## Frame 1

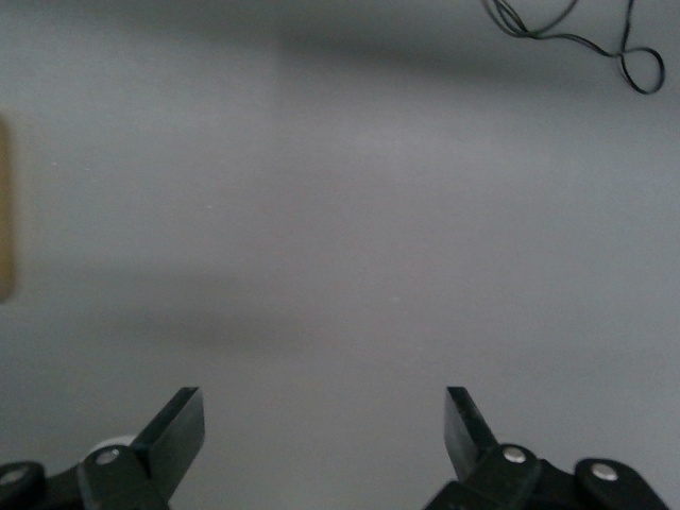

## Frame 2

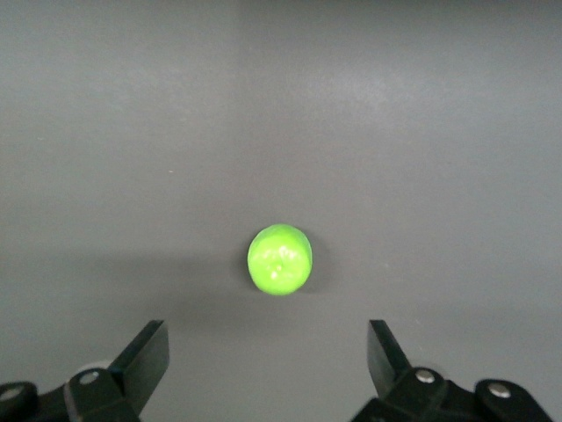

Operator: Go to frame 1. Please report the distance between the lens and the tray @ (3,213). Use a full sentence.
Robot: Looking through the camera, the tray @ (3,213) is about 54.5 cm away.
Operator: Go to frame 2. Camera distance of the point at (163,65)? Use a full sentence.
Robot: The point at (163,65) has a depth from the camera of 39.8 cm.
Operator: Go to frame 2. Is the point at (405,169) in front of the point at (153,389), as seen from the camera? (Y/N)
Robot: N.
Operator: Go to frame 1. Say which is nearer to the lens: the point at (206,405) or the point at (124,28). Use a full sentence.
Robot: Out of the point at (206,405) and the point at (124,28), closest to the camera is the point at (124,28).
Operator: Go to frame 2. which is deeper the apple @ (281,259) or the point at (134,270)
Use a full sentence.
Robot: For the apple @ (281,259) versus the point at (134,270), the deeper object is the point at (134,270).
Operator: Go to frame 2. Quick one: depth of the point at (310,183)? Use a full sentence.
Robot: From where the picture was taken, the point at (310,183) is about 41.4 cm away.
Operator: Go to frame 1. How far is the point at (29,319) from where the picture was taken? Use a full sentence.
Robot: The point at (29,319) appears at a camera distance of 57.6 cm.
